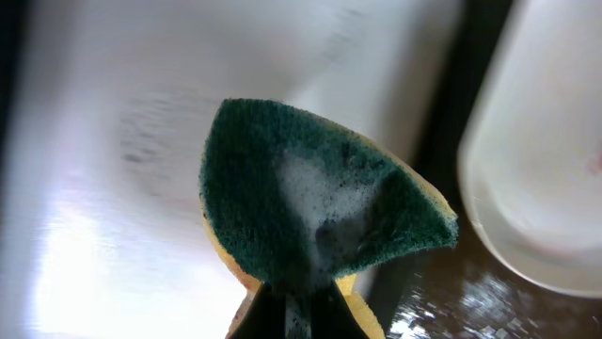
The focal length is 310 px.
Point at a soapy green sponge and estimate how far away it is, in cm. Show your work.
Position in the image: (321, 208)
Edges: (291, 290), (354, 133)
Apparent span = sqrt((354 - 291)^2 + (290 - 133)^2) = 169 px
Physical span: about 4.5 cm
Depth = focal length * physical span / apparent span = 310 * 4.5 / 169 = 8.3 cm
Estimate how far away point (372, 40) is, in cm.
14.0
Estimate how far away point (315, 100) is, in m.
0.14
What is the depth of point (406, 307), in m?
0.18
